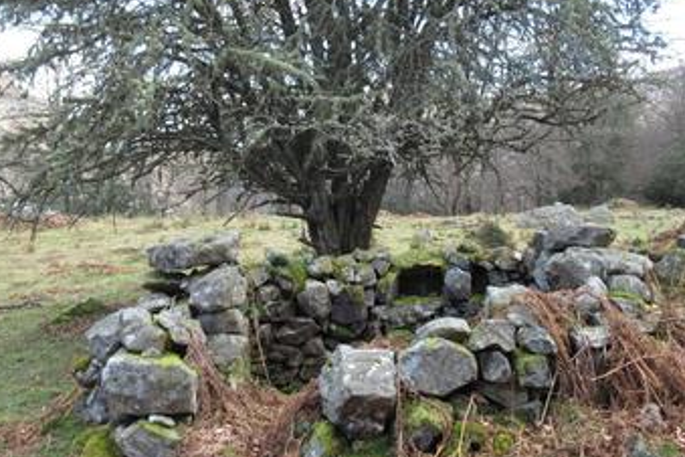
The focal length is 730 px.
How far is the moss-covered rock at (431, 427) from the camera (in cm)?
409.0
